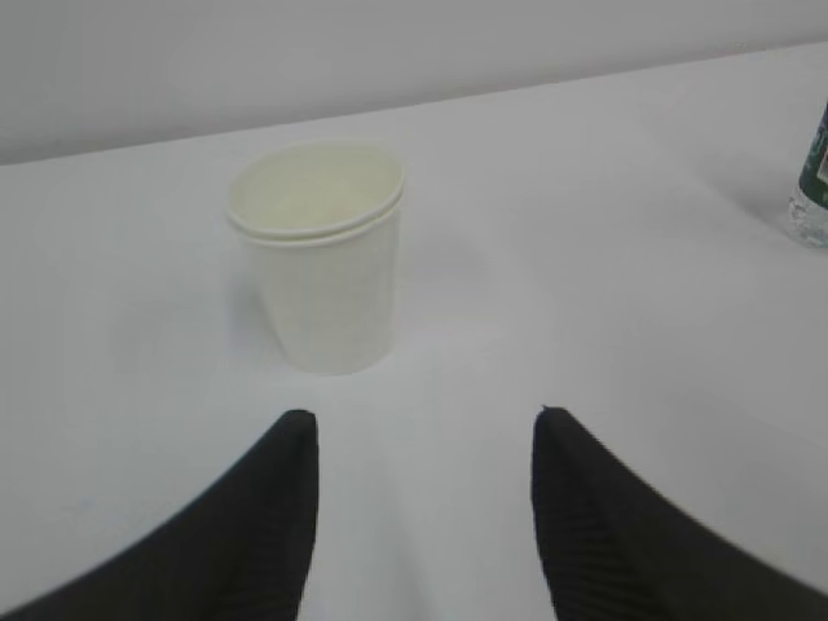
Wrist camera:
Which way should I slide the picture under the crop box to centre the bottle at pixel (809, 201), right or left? left
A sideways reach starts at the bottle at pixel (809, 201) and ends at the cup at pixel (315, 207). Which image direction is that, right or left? left
